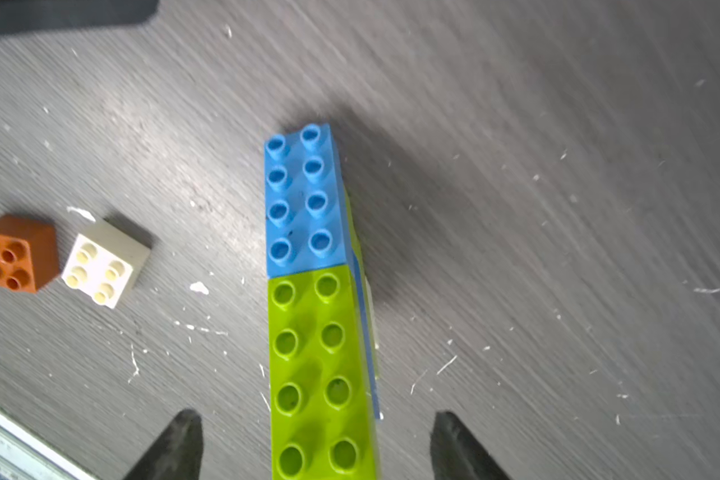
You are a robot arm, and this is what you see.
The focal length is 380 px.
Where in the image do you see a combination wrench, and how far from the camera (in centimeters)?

combination wrench not found

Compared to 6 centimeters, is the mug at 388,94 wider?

not in view

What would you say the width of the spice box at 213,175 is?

not in the image

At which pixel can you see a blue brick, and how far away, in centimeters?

304,197, 14.8 centimeters

